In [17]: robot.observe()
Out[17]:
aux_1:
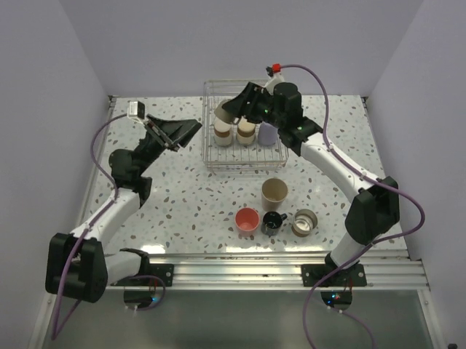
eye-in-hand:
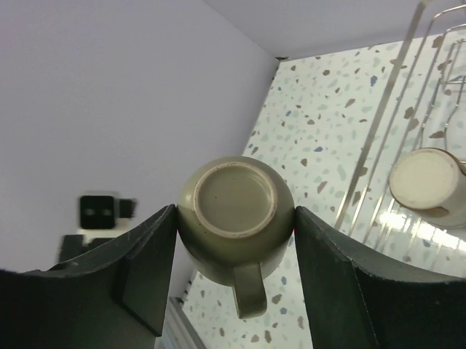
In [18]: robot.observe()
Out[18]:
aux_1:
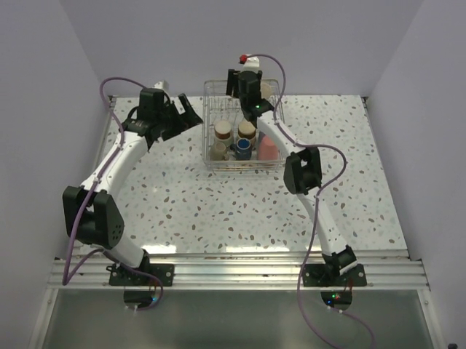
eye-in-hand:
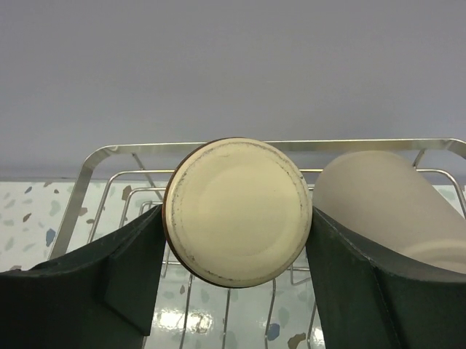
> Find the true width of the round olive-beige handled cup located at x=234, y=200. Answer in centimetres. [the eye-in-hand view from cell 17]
Something like 5.4 centimetres.
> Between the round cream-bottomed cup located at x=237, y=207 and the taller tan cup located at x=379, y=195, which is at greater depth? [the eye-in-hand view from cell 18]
Farther: the taller tan cup
